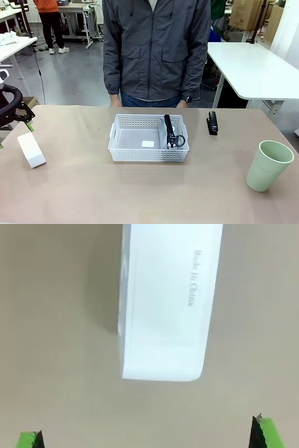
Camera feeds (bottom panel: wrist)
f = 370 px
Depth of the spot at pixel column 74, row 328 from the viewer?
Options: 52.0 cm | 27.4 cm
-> 27.4 cm
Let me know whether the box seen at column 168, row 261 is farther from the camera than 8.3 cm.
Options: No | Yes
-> Yes
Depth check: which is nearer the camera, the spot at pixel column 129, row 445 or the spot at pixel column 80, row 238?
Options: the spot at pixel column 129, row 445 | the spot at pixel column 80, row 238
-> the spot at pixel column 80, row 238
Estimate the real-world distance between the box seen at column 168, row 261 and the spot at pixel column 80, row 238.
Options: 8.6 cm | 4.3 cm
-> 8.6 cm
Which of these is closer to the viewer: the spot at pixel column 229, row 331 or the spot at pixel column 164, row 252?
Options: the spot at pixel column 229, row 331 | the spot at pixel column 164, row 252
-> the spot at pixel column 164, row 252
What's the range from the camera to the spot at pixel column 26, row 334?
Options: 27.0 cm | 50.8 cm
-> 27.0 cm
